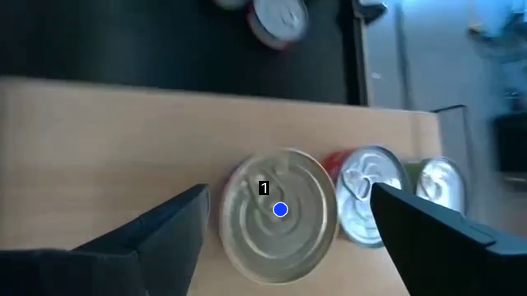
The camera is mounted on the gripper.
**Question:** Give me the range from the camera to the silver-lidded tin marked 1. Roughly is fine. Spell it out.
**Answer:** Seven inches

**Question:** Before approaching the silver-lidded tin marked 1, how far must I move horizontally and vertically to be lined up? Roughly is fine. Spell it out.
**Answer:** Left by zero inches, then down by two inches

